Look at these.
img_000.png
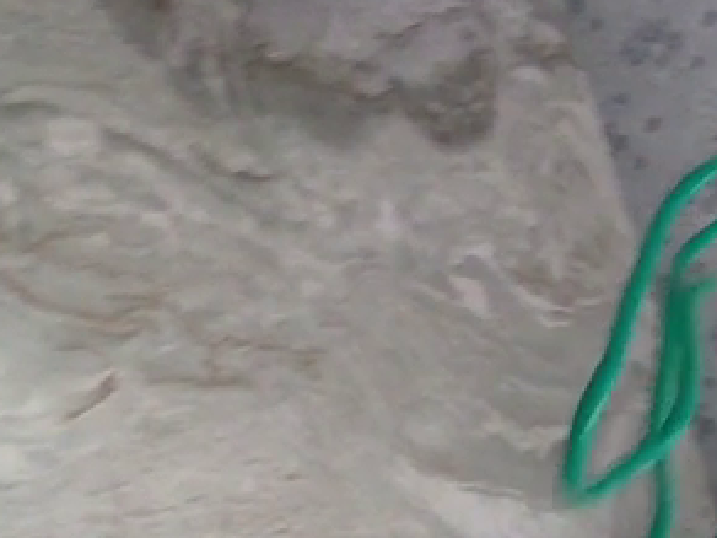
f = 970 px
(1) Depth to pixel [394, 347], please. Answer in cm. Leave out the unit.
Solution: 44
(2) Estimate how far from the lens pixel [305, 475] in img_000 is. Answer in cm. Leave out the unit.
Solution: 38
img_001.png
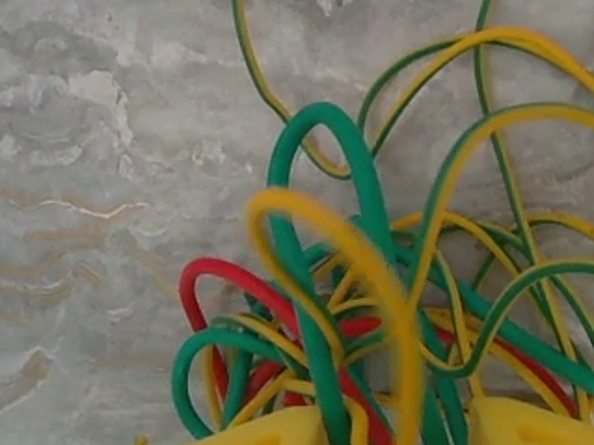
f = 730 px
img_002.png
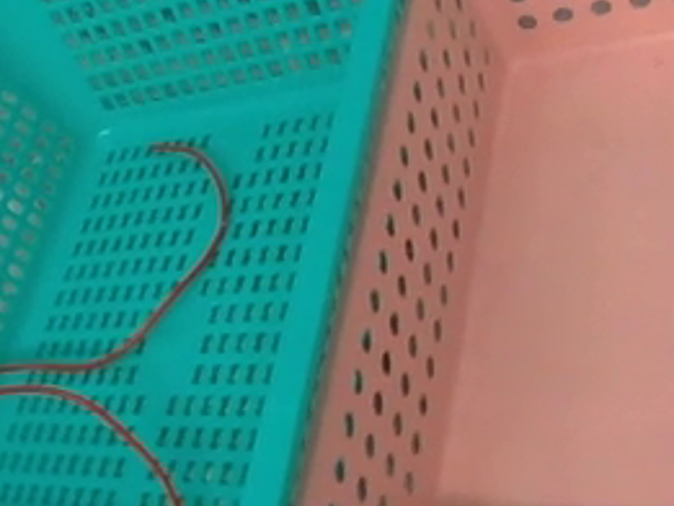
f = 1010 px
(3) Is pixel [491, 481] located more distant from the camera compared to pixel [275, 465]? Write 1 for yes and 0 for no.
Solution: 1
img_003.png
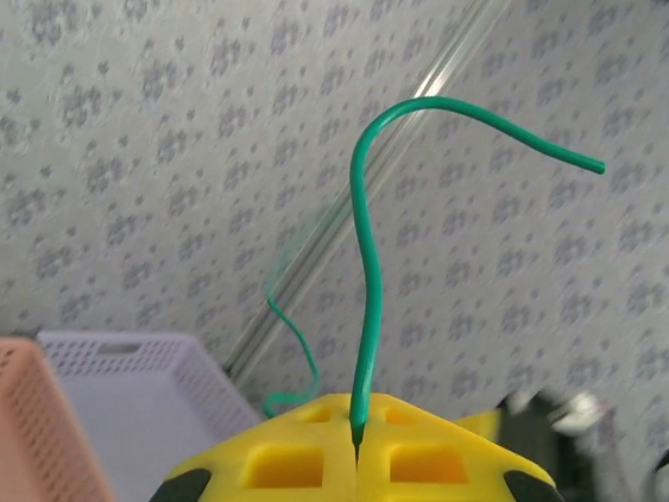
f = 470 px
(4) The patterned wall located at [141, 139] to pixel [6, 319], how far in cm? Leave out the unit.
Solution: 28
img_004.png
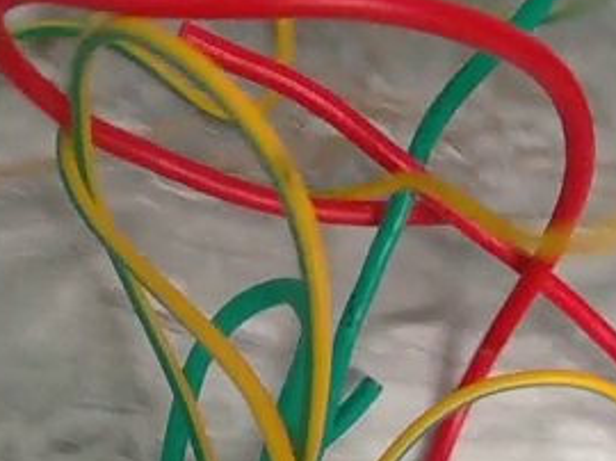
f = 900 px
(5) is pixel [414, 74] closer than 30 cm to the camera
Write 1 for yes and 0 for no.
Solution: 1
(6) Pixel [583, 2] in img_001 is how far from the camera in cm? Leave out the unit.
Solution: 11
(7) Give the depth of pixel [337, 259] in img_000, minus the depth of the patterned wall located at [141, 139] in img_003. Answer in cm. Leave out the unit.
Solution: -13
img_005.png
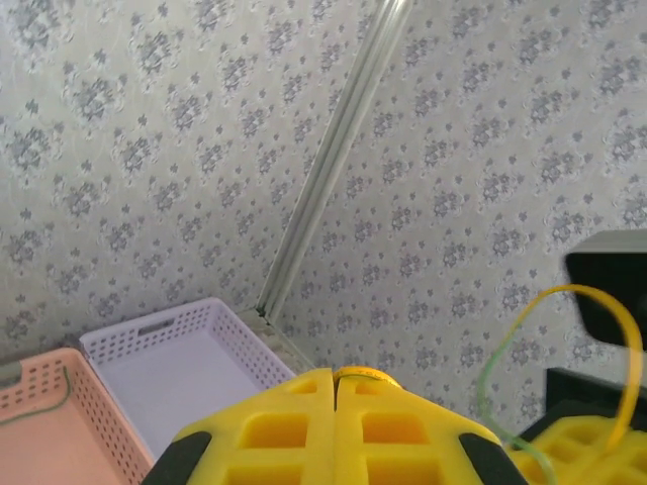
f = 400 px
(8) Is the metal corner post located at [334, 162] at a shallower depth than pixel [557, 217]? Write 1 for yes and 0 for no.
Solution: 0
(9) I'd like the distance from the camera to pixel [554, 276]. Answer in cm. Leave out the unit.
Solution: 58
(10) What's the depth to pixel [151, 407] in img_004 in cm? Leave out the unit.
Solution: 11
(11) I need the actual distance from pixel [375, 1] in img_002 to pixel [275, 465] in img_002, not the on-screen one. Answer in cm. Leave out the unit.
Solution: 17
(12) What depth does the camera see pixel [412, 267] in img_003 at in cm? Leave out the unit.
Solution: 81
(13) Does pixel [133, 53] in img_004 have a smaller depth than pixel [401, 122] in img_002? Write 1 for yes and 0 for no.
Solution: 1
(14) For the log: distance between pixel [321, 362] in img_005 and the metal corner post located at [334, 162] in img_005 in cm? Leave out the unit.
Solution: 44
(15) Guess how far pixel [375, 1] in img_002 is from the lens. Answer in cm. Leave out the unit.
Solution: 36
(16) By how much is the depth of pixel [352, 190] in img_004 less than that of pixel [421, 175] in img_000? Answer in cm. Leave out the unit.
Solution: 38
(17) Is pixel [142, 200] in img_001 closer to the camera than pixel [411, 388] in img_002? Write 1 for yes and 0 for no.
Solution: 1
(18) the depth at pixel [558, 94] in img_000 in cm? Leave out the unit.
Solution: 65
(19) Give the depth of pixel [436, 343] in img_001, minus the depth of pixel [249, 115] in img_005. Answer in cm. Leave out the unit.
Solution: -49
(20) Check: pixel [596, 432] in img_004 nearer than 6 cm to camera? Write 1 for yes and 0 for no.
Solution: 0
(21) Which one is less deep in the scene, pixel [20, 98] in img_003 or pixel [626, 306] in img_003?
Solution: pixel [20, 98] in img_003
